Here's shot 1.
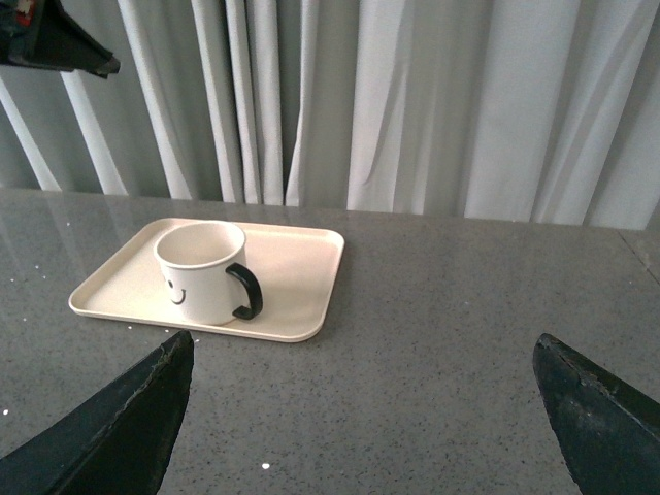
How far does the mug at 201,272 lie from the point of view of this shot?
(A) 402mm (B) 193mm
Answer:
A
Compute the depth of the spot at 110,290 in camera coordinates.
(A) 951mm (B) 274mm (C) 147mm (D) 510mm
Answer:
D
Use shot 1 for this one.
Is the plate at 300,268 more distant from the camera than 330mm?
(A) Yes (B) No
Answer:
A
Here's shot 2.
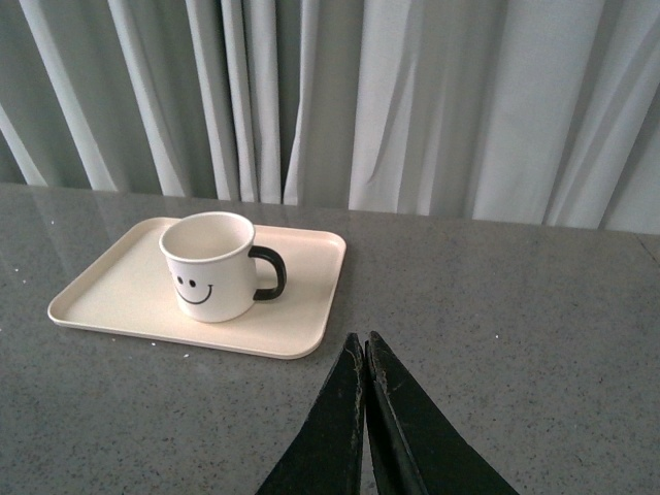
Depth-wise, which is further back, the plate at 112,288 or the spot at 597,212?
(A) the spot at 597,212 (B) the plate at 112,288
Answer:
A
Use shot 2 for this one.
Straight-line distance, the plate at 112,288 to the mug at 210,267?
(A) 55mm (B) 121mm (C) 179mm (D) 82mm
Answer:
C
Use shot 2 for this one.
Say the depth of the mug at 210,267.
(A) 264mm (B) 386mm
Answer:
B
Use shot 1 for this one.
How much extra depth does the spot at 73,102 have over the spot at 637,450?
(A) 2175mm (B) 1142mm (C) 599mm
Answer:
C
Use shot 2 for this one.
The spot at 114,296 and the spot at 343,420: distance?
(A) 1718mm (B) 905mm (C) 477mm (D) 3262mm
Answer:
C
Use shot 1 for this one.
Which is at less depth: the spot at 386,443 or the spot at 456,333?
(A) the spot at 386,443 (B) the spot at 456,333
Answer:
A
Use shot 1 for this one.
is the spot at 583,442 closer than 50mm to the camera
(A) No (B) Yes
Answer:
A
